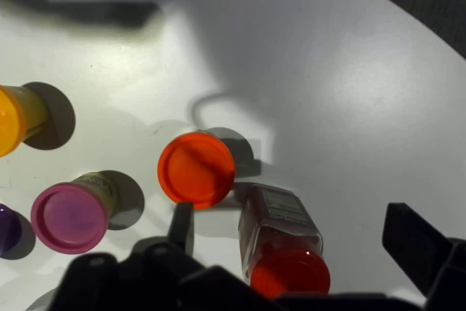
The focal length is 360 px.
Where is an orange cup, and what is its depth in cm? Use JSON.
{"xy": [196, 164], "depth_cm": 23.3}
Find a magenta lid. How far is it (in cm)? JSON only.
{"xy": [69, 215], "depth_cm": 24.5}
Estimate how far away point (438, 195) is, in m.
0.293
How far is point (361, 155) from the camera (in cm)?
28.5
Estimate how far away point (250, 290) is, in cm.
8.9
